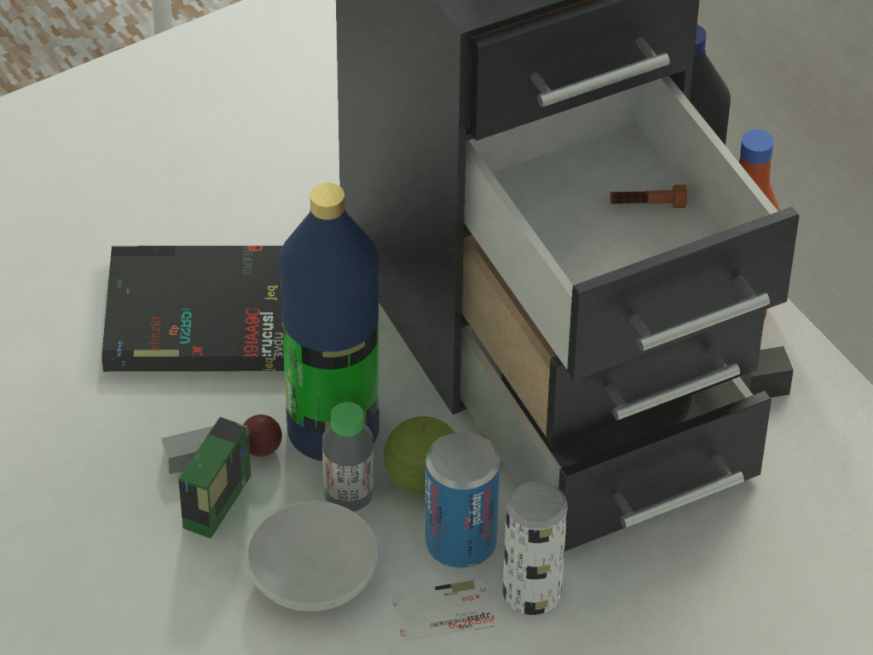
Prompt: What distance is the ball at (263, 435) from the camera at?
Response: 2.68 meters

Prompt: What distance is the bottle at (328, 320) from the camera at?
Response: 2.56 meters

Prompt: What distance is the bolt at (652, 196) from the camera at?
Response: 2.58 meters

Prompt: What distance is the box at (215, 477) from the camera at?
Response: 2.60 meters

Prompt: What distance is the surface at (129, 326) from the camera at?
Response: 2.79 meters

Prompt: What distance is the surface at (219, 451) from the camera at?
Response: 2.62 meters

Prompt: Would the surface at (555, 595) be farther from the viewpoint than the surface at (83, 126)?
Response: Nope

Prompt: Compute the norm of the vector from the surface at (555, 595) to the ball at (263, 435).
Response: 0.32 meters

